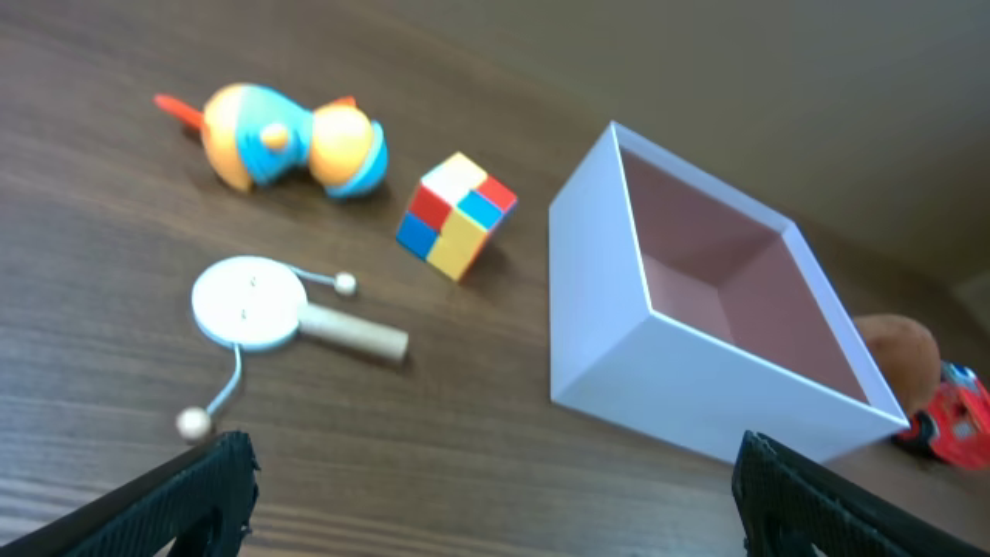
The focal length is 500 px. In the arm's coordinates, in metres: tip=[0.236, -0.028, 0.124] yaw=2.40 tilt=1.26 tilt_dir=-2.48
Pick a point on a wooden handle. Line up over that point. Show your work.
Wooden handle: pixel (331, 325)
Spot straight below the gripper: below the picture
Error right in the picture ≈ -0.026 m
Error up in the picture ≈ 0.112 m
Picture right, in the arm's axes = (cos(yaw), sin(yaw)) = (cos(2.40), sin(2.40)) = (-0.737, 0.675)
Picture up, in the arm's axes = (-sin(yaw), cos(yaw)) = (-0.675, -0.737)
Move = error right × picture right + error up × picture up = -0.026 × (-0.737, 0.675) + 0.112 × (-0.675, -0.737) = (-0.056, -0.100) m
New position = tip + move = (0.236, -0.028) + (-0.056, -0.100) = (0.180, -0.128) m
Length of the move = √((-0.056)² + (-0.100)²) = 0.115 m
Lined up to begin with (within 0.02 m)? 0.115 ≥ 0.02, so no
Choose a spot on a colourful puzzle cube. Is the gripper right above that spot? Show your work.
Colourful puzzle cube: pixel (461, 203)
Spot straight below the gripper: below the picture
Error right in the picture ≈ 0.023 m
Error up in the picture ≈ 0.196 m
Picture right, in the arm's axes = (cos(yaw), sin(yaw)) = (cos(2.40), sin(2.40)) = (-0.737, 0.675)
Picture up, in the arm's axes = (-sin(yaw), cos(yaw)) = (-0.675, -0.737)
Move = error right × picture right + error up × picture up = 0.023 × (-0.737, 0.675) + 0.196 × (-0.675, -0.737) = (-0.149, -0.129) m
New position = tip + move = (0.236, -0.028) + (-0.149, -0.129) = (0.087, -0.157) m
Length of the move = √((-0.149)² + (-0.129)²) = 0.197 m
Lined up (within 0.02 m)? 0.197 ≥ 0.02, so no
